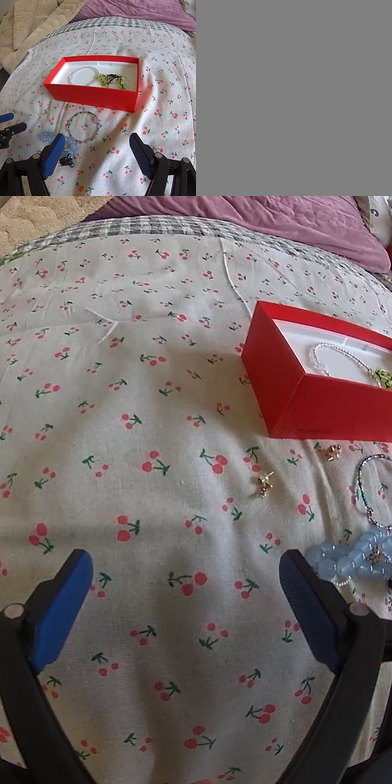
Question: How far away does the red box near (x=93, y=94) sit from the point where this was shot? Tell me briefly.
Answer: Approximately 17.4 cm.

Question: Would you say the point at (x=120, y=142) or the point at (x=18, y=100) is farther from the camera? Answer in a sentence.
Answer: That would be the point at (x=18, y=100).

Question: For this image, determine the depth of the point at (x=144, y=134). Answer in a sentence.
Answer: It's 15.6 cm away.

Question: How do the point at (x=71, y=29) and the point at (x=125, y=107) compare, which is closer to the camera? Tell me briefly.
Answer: The point at (x=125, y=107), by the look of it.

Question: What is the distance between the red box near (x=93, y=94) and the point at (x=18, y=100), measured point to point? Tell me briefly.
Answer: About 26.3 cm, straight-line.

